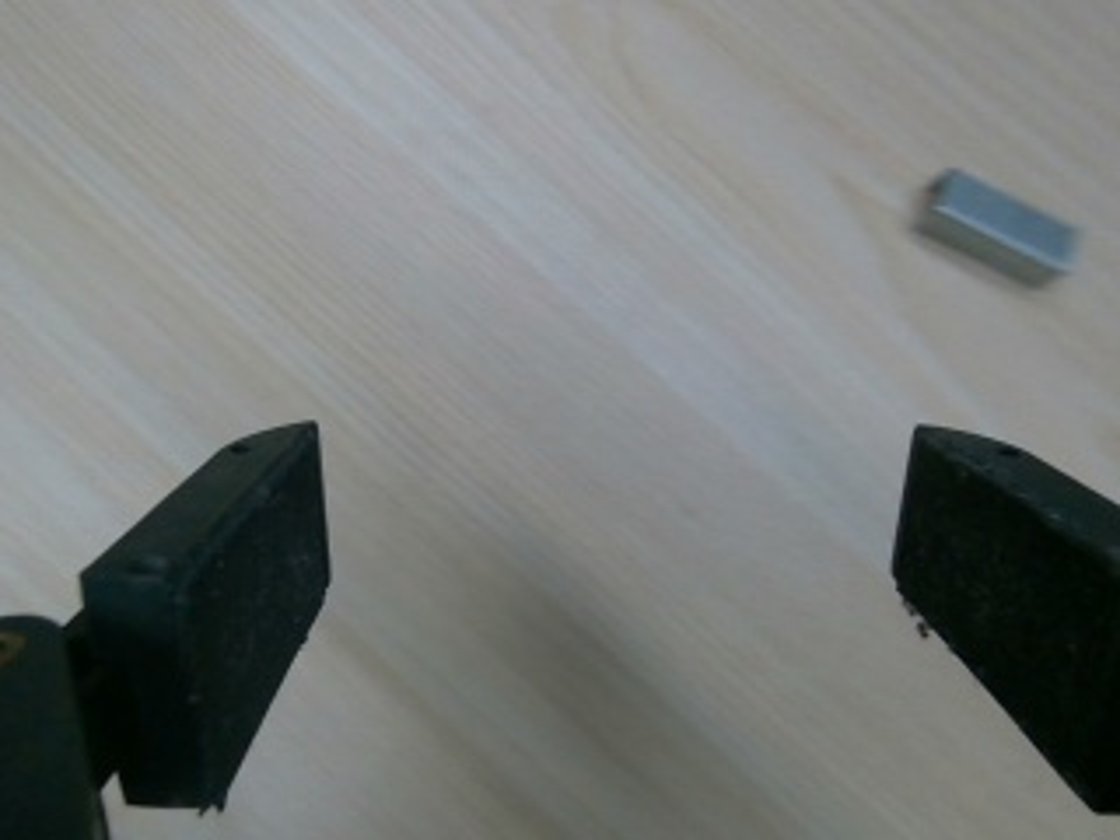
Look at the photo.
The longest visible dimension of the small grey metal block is 0.037 m.
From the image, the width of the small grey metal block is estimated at 0.015 m.
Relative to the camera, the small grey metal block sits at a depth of 0.174 m.
